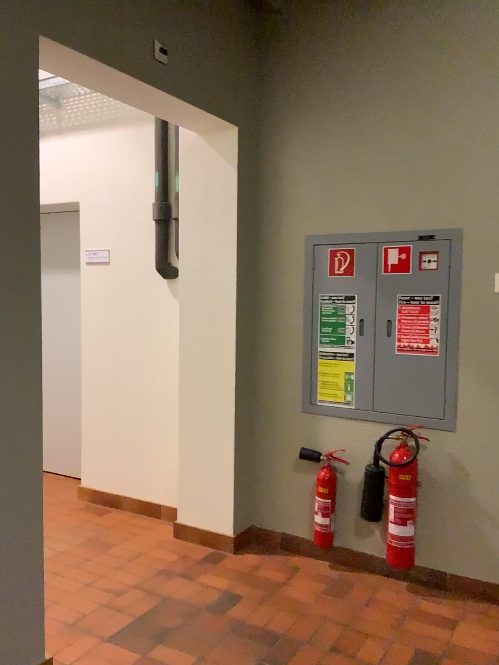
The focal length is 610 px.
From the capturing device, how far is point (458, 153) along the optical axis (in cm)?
282

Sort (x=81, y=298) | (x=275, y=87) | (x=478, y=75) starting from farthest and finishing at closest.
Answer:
(x=81, y=298), (x=275, y=87), (x=478, y=75)

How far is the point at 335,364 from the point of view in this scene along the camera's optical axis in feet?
10.5

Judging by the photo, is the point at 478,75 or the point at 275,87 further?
the point at 275,87

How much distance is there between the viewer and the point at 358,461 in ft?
10.3

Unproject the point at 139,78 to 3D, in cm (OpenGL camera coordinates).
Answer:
(-46, 105, -250)

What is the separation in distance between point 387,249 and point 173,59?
4.41ft

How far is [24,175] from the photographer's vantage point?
6.63 ft

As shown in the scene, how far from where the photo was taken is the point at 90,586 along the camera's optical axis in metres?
2.90

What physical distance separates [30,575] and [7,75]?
1690mm

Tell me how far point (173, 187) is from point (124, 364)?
3.96ft

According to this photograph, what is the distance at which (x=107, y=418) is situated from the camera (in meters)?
4.06

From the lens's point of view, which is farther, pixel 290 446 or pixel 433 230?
pixel 290 446

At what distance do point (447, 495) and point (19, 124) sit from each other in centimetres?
244

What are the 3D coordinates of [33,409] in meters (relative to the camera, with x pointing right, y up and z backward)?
(-0.74, -0.26, -2.07)

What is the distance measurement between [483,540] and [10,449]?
215 cm

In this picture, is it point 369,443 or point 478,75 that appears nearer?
point 478,75

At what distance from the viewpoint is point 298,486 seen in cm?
335

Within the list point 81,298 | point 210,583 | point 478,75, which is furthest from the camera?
point 81,298

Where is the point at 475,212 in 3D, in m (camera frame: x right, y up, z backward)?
(1.04, 0.55, -2.79)

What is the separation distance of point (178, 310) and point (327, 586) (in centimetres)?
166

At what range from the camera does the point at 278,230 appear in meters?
3.33

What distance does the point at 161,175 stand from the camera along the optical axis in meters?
3.43
